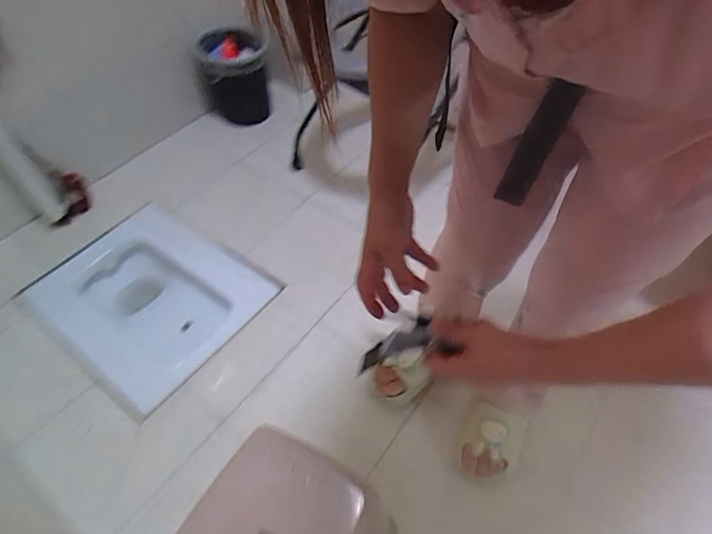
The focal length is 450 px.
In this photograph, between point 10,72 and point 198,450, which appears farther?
point 10,72

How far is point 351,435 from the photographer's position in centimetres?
93.4

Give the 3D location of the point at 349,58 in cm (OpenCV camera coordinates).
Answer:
(-2.0, -63.0, 136.0)

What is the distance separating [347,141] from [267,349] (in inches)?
27.83

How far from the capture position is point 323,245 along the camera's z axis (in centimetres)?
121.8

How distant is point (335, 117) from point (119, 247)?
78.4 centimetres

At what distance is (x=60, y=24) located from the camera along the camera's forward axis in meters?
1.253

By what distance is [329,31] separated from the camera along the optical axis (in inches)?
52.44

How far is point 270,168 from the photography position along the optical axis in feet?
5.531

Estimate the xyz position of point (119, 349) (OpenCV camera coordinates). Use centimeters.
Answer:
(-60.3, 21.1, 114.5)

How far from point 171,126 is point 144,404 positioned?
3.553 feet

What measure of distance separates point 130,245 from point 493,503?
1241mm

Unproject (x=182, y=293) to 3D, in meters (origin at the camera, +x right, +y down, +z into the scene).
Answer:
(-0.526, 0.079, 1.362)

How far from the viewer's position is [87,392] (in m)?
1.020

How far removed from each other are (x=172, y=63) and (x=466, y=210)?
1.392 meters

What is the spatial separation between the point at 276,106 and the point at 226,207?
0.450 meters

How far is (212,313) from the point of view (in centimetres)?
126.5

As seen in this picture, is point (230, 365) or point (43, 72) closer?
point (230, 365)

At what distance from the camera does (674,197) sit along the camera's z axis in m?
0.430

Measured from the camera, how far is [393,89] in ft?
1.533

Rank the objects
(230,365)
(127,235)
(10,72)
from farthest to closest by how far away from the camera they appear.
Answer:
(127,235)
(10,72)
(230,365)

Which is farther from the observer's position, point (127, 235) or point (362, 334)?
point (127, 235)

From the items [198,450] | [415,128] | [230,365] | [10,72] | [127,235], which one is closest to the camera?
[415,128]
